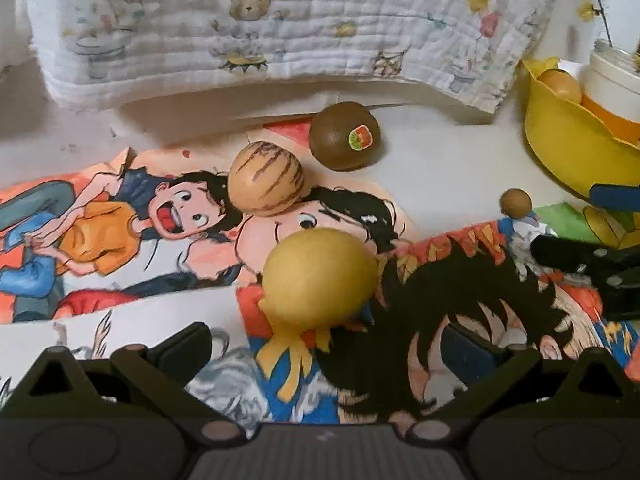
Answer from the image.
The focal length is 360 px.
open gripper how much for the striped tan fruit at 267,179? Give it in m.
0.054 metres
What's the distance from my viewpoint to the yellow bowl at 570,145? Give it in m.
0.281 metres
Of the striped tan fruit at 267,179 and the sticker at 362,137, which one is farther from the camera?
the sticker
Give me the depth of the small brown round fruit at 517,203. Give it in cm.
27.4 centimetres
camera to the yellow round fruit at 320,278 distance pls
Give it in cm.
17.4 centimetres
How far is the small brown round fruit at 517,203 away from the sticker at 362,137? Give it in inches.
5.6 inches
